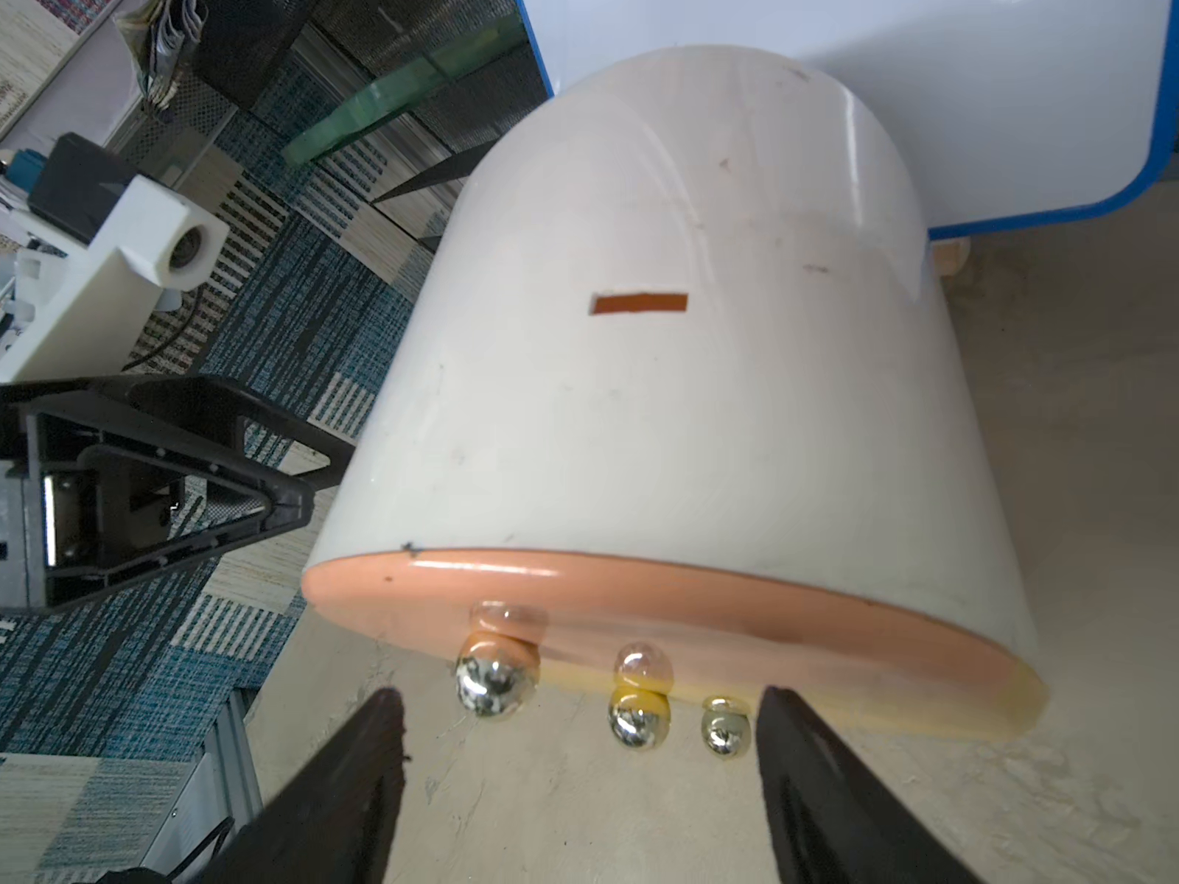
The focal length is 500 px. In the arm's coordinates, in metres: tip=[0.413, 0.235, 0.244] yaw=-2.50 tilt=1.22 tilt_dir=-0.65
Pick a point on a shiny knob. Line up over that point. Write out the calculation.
Shiny knob: pixel (499, 664)
Where the gripper would land: (861, 805)
Error right in the picture ~ -0.035 m
Error up in the picture ~ 0.017 m
Picture right, in the arm's axes = (cos(yaw), sin(yaw)) = (cos(-2.50), sin(-2.50)) = (-0.801, -0.598)
Picture up, in the arm's axes = (-sin(yaw), cos(yaw)) = (0.598, -0.801)
Move = error right * picture right + error up * picture up = -0.035 * (-0.801, -0.598) + 0.017 * (0.598, -0.801) = (0.038, 0.007) m
Target = tip + move = (0.413, 0.235) + (0.038, 0.007) = (0.451, 0.242) m
Distance to move = sqrt(0.038**2 + 0.007**2) = 0.039 m
Lined up to begin with (within 0.02 m)? 0.039 >= 0.02, so no
